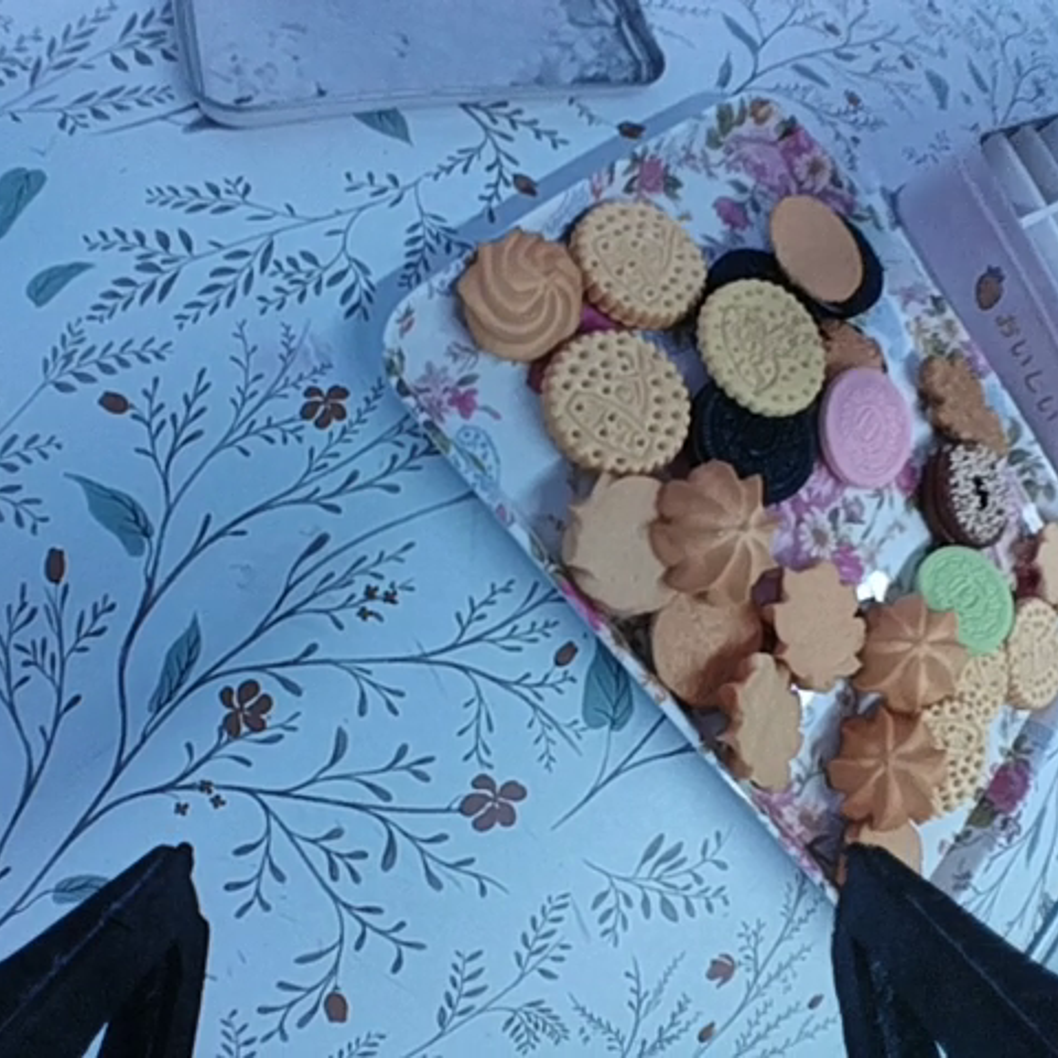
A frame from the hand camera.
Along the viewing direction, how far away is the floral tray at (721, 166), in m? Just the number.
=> 0.270
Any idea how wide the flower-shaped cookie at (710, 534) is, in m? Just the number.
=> 0.035
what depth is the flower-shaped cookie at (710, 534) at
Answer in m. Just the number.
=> 0.209
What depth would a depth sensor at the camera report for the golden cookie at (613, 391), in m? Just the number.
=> 0.224
